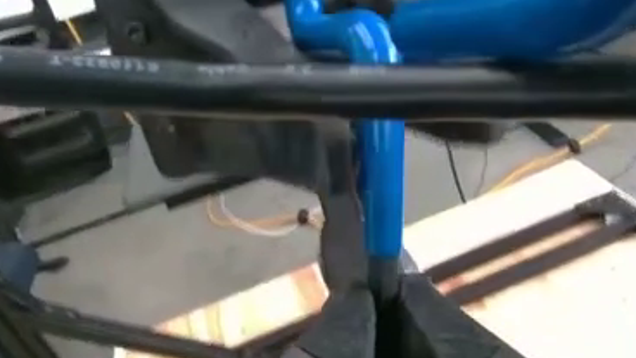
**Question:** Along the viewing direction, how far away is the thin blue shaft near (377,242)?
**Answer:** 0.094m

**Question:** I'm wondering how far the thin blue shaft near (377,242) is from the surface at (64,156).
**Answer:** 0.111m

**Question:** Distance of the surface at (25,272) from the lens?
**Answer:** 1.923m

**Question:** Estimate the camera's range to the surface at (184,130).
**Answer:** 0.148m

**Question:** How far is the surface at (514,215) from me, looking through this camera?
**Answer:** 0.813m

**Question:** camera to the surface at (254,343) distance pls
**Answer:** 0.737m

